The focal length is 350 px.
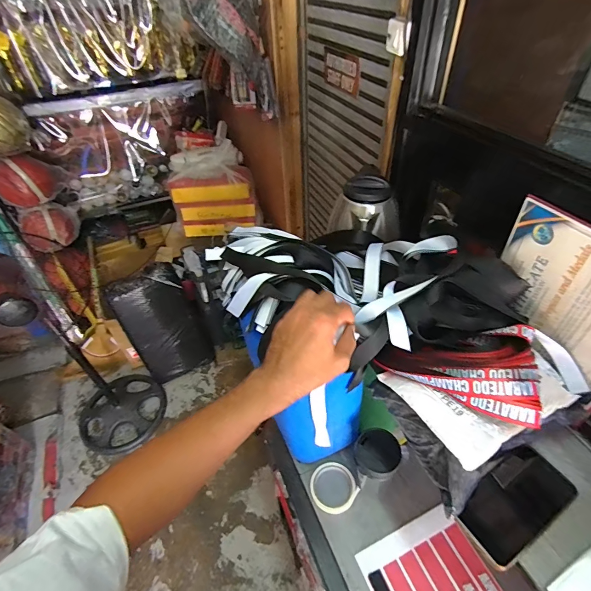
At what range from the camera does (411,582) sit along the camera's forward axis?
0.636m

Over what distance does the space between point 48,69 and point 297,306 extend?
6.160 ft

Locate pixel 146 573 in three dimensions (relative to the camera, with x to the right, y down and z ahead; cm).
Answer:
(-55.2, 103.1, 129.9)

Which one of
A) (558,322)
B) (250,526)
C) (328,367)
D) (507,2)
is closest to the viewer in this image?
(328,367)

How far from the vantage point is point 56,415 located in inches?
69.02

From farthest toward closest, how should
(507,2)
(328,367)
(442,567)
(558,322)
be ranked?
(507,2) > (442,567) > (558,322) > (328,367)

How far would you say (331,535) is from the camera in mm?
693

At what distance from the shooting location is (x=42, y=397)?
178.9cm

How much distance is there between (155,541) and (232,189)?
1.437 meters

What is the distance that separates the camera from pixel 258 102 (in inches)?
50.05

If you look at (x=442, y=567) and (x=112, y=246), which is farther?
(x=112, y=246)

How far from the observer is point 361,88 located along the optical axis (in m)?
0.886

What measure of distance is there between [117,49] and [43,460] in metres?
1.957

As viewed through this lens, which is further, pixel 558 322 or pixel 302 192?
pixel 302 192

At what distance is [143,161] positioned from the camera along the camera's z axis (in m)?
1.913

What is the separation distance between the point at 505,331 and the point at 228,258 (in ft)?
1.517

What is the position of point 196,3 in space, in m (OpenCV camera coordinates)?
(-0.280, -0.821, 0.983)

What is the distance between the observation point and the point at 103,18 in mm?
1497

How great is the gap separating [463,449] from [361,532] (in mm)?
399

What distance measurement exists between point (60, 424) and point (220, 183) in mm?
1425

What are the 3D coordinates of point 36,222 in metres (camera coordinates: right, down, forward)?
(-1.257, -0.356, 1.698)

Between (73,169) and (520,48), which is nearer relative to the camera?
(73,169)

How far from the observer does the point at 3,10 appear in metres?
1.335
